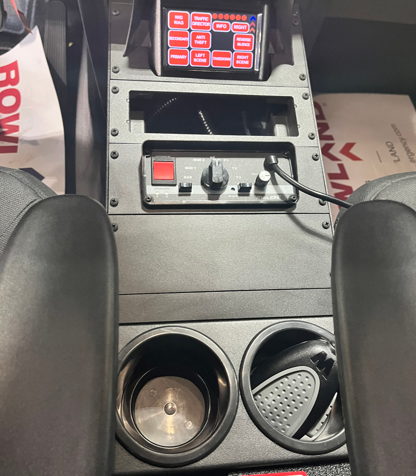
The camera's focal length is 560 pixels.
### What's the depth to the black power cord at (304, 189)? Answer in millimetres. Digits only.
546

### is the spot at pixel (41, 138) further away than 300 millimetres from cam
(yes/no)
Yes

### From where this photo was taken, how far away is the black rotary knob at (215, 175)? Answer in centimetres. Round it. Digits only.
53

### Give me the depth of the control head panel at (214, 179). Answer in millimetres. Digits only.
533

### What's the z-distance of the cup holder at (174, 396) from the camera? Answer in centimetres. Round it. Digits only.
50

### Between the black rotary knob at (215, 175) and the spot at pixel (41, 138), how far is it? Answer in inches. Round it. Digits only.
11

